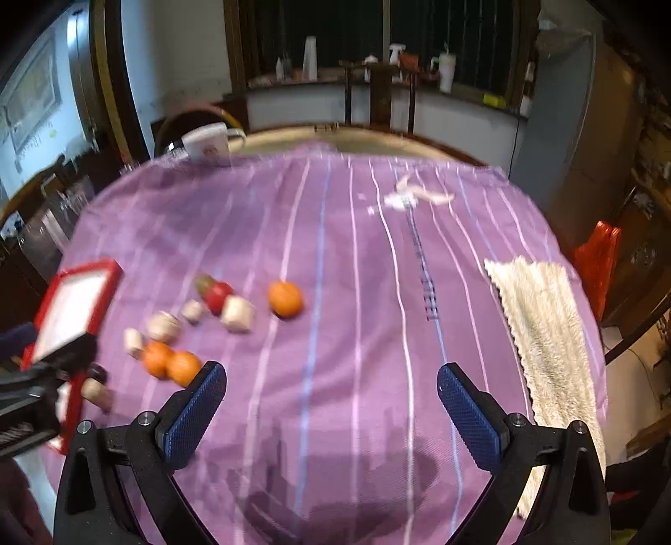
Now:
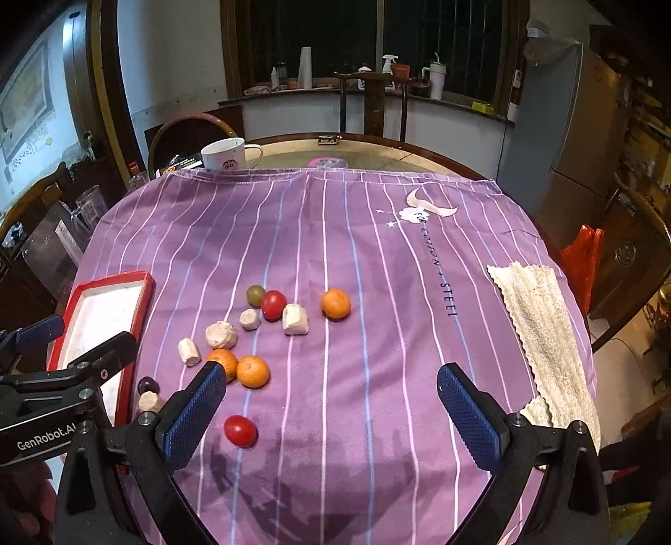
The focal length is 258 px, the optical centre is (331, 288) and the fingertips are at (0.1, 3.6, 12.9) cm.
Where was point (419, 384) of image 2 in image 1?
[374, 402]
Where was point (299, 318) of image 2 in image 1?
[241, 314]
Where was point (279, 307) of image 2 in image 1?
[221, 301]
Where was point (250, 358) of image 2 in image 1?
[183, 354]
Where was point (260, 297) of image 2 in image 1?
[209, 289]
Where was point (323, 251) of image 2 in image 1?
[287, 239]
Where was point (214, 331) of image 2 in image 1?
[157, 323]
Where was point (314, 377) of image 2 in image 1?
[248, 382]
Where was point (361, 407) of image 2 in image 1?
[298, 421]
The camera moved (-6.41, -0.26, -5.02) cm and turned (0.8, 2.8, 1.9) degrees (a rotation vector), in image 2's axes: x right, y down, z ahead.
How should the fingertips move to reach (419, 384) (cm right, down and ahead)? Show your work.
Match in image 1: (374, 402)
Lens distortion: too large to triangulate
Depth ≈ 25.2 cm
Right of the camera ≈ 9.4 cm
Down from the camera ≈ 10.2 cm
From the fingertips = (right, down, depth) − fingertips = (9.4, 10.2, 25.2) − (0.1, 3.6, 12.9) = (9.3, 6.6, 12.3) cm
Between the fingers? no
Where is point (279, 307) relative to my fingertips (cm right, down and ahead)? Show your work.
Match in image 1: (221, 301)
Lens distortion: too large to triangulate
Depth ≈ 29.6 cm
Right of the camera = (x − centre x) × depth / focal length = (279 − 331) × 29.6 / 258 = -6.0 cm
Down from the camera = (y − centre y) × depth / focal length = (307 − 288) × 29.6 / 258 = 2.2 cm
From the fingertips = (right, down, depth) − fingertips = (-6.0, 2.2, 29.6) − (0.1, 3.6, 12.9) = (-6.1, -1.4, 16.7) cm
Between the fingers? no
